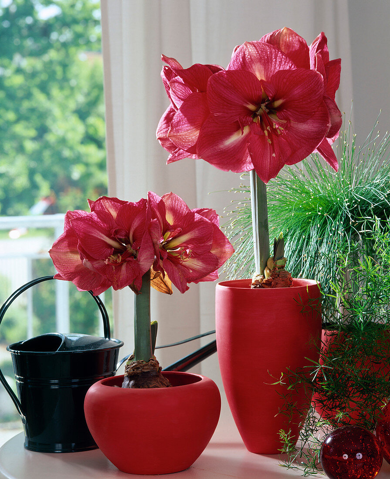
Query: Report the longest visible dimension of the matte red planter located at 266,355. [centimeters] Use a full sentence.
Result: Physically, the matte red planter located at 266,355 is about 24.4 centimeters in length.
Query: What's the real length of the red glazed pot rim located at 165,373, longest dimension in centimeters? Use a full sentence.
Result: Measured end to end, the red glazed pot rim located at 165,373 is approximately 16.9 centimeters.
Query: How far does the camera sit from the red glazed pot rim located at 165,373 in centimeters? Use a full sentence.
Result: The camera sees the red glazed pot rim located at 165,373 at a depth of 121.5 centimeters.
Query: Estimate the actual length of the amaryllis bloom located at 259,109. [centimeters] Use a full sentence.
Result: Lengthwise, the amaryllis bloom located at 259,109 comes in at around 26.9 centimeters.
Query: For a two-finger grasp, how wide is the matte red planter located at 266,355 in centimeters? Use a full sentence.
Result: In reality, the matte red planter located at 266,355 is 14.7 centimeters wide.
